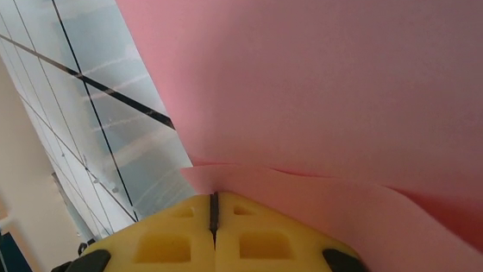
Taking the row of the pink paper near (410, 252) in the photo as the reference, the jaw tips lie above it.
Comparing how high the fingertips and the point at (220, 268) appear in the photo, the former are higher.
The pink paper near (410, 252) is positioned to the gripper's right.
